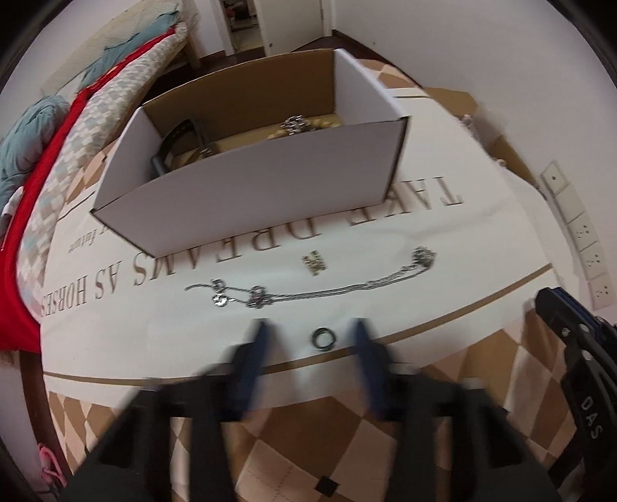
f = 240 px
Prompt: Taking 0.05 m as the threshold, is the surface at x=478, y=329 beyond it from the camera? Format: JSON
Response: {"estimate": true}

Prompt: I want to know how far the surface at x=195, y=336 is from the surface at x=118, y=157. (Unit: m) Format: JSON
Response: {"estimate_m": 0.136}

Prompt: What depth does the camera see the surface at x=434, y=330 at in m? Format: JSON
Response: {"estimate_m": 0.123}

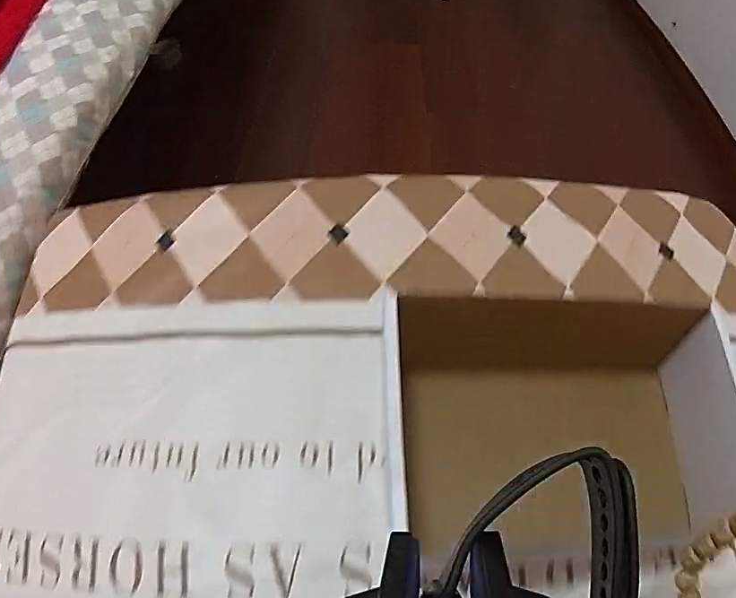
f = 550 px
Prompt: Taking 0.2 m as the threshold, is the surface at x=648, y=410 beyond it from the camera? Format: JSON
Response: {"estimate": true}

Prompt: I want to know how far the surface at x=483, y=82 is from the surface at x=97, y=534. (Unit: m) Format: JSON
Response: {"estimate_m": 1.270}

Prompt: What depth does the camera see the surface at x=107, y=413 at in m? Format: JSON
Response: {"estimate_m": 0.298}

